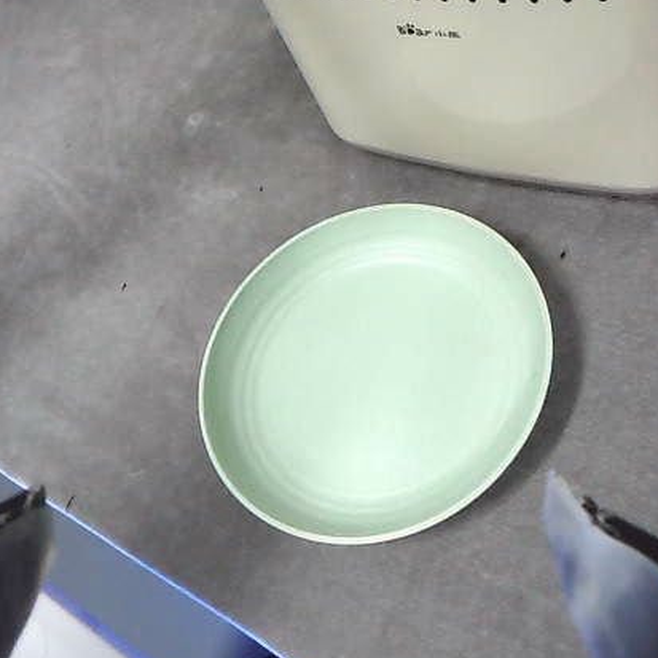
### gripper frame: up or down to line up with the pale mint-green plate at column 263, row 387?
down

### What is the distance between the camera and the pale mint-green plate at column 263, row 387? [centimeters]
42.7

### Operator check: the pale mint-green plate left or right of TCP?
left

